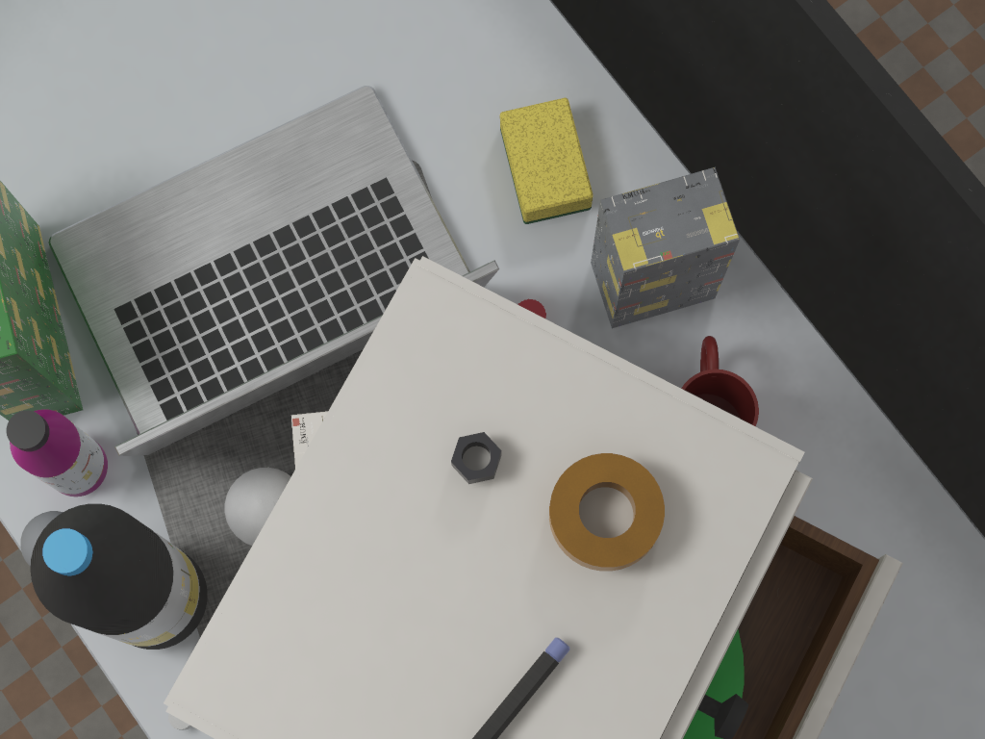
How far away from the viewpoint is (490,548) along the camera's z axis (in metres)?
1.02

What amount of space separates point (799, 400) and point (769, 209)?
13.63 inches

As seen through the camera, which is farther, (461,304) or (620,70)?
(620,70)

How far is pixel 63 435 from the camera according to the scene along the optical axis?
1.40m

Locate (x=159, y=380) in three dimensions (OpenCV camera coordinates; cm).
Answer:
(-28.6, 0.9, 152.8)

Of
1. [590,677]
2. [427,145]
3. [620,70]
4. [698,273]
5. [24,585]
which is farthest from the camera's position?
[24,585]

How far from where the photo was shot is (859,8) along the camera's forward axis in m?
2.60

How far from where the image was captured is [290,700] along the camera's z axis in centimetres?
100.0

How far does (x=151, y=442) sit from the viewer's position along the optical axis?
134.9 cm

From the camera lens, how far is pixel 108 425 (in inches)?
60.41

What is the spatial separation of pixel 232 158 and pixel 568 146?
29.6 cm

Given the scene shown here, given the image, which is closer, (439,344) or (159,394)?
(439,344)

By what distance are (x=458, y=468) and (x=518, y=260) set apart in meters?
0.57

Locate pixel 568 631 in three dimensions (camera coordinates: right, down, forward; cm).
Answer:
(4.3, 14.8, 100.7)

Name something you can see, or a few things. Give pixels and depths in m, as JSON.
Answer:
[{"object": "bottle", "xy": [117, 577], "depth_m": 1.240}]

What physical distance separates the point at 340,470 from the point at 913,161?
632 mm

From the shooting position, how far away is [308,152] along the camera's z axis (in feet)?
5.16

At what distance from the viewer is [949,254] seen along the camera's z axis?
149.1 centimetres
